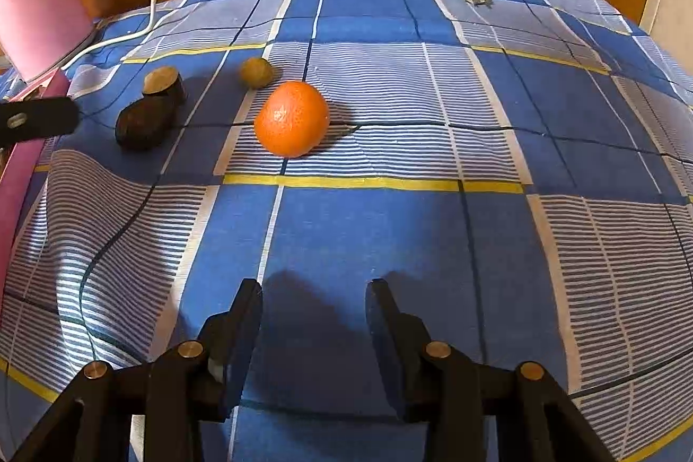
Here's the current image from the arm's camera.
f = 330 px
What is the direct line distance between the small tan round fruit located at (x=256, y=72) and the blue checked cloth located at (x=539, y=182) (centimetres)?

About 19.5 cm

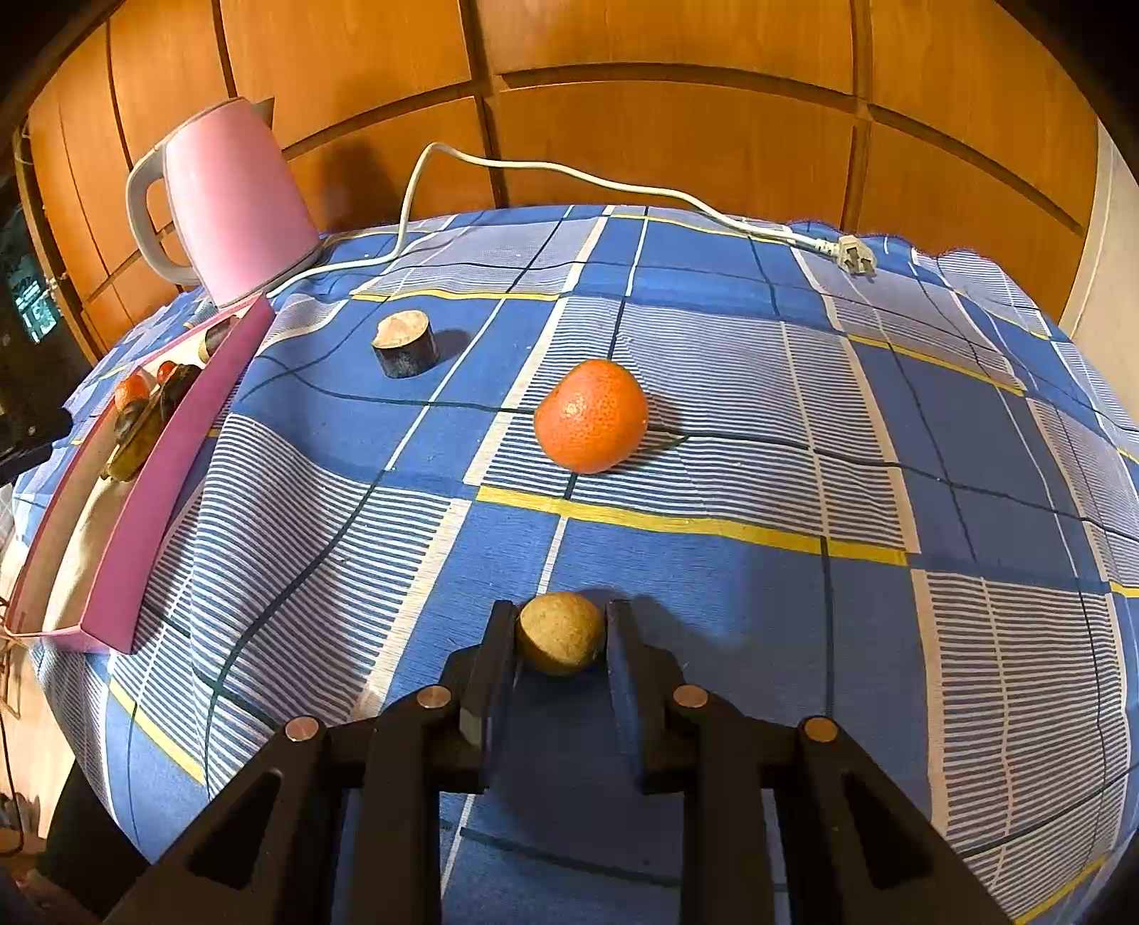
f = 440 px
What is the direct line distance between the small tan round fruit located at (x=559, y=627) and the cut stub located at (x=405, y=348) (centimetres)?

About 16.2 cm

